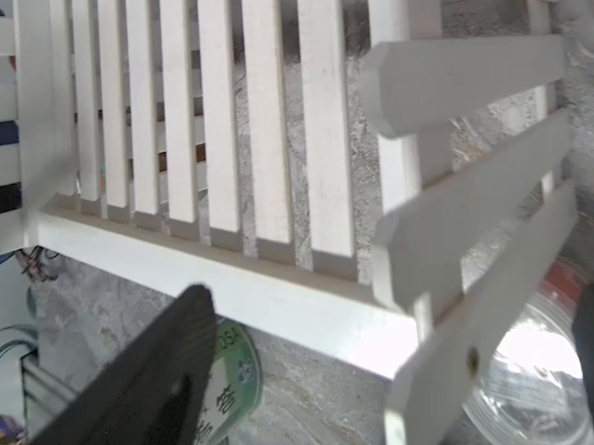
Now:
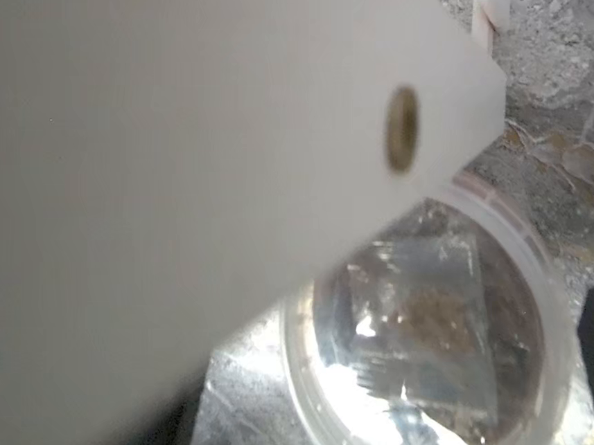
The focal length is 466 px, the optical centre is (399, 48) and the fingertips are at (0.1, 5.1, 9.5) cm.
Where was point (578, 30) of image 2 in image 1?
out of view
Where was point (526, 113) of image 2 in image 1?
[591, 207]
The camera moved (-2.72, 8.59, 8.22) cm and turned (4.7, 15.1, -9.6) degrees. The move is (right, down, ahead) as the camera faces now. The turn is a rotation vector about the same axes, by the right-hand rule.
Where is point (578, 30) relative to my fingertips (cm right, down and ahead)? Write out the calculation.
Match in image 1: out of view, so can't triangulate
Estimated depth ≈ 16.5 cm
Right of the camera = (x − centre x) × depth / focal length = (578 − 399) × 16.5 / 466 = 6.3 cm
Down from the camera = (y − centre y) × depth / focal length = (30 − 48) × 16.5 / 466 = -0.6 cm
From the fingertips = (right, down, depth) − fingertips = (6.3, -0.6, 16.5) − (0.1, 5.1, 9.5) = (6.2, -5.7, 7.0) cm
Would the fingertips close on that exact spot? no
